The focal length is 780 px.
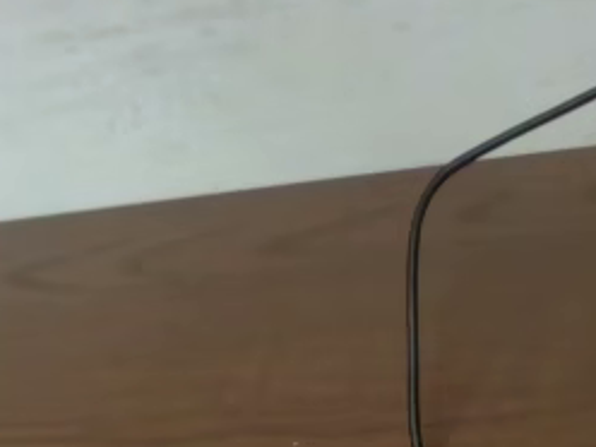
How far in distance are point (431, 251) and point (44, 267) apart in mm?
294

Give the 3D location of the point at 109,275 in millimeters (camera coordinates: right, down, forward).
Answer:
(-133, 38, 567)

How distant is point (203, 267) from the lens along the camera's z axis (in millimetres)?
549

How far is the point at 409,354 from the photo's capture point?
0.397m

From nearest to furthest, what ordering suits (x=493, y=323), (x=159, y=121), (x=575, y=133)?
(x=493, y=323), (x=575, y=133), (x=159, y=121)

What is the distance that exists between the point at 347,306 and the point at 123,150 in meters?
0.278

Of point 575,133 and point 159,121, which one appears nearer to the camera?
point 575,133

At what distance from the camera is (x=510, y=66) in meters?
0.583

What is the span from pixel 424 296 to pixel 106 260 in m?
0.254

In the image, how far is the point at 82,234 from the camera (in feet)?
2.112

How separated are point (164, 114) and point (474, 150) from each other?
246mm

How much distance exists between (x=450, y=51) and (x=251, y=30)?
14.9 cm

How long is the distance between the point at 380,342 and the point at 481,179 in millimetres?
213

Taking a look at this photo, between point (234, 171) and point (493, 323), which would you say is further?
point (234, 171)

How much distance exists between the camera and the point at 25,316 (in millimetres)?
540

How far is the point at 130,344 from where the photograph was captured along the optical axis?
1.564 ft

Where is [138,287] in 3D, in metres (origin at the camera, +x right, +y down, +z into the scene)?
(-0.108, 0.044, 0.543)

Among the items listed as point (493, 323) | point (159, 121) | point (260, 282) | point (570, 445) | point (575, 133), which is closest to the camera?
point (570, 445)

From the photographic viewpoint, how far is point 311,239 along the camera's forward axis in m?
0.553

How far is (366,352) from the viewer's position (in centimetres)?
42.1

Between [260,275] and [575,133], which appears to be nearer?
[260,275]

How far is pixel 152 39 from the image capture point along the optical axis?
0.612 m

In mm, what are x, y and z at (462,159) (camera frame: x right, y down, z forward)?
(128, -48, 598)
